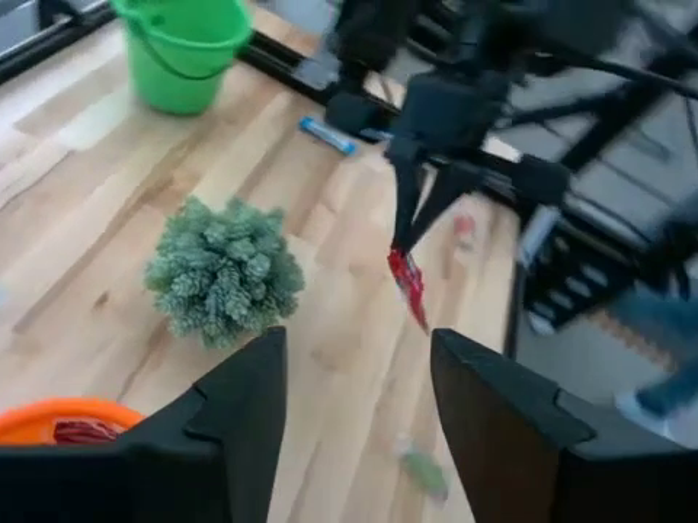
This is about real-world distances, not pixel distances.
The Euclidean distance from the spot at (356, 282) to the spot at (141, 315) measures 0.26 m.
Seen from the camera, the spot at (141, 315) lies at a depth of 0.47 m.
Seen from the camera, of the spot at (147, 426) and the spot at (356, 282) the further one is the spot at (356, 282).
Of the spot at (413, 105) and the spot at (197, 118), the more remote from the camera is the spot at (197, 118).
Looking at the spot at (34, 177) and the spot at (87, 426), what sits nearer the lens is the spot at (87, 426).
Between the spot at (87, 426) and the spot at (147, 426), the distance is 0.29 m.
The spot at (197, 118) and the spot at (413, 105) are 0.43 m apart.
